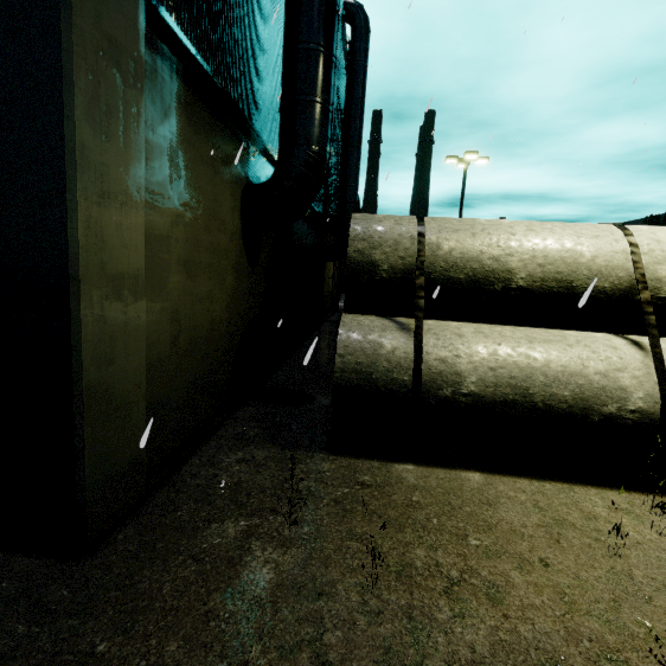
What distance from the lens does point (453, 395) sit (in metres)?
5.30

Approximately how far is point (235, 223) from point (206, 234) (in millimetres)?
1263

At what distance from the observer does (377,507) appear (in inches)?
172

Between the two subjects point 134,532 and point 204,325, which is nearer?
point 134,532

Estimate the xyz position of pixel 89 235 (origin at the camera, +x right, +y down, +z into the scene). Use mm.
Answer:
(-1997, -797, 3002)

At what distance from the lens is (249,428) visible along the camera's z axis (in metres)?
6.23

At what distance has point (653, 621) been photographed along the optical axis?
3.20m

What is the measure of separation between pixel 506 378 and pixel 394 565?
9.65ft

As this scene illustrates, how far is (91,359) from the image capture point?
3148 millimetres

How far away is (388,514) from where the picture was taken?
14.0ft

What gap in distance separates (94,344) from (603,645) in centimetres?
464

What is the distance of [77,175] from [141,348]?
1727mm

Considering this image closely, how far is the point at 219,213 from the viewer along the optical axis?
611cm

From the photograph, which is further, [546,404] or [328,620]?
[546,404]

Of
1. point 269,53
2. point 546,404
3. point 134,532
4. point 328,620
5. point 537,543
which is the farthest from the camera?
point 269,53

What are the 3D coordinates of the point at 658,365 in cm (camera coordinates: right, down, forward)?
(429, 43, 524)

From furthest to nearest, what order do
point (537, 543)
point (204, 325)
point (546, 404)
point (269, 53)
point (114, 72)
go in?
point (269, 53)
point (204, 325)
point (546, 404)
point (537, 543)
point (114, 72)

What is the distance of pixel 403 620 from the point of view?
2962mm

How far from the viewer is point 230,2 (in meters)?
5.85

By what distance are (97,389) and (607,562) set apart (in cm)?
509

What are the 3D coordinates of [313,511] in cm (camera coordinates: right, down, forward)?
(-23, 198, 420)

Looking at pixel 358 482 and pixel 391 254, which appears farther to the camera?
pixel 391 254

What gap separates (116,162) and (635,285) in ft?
22.7
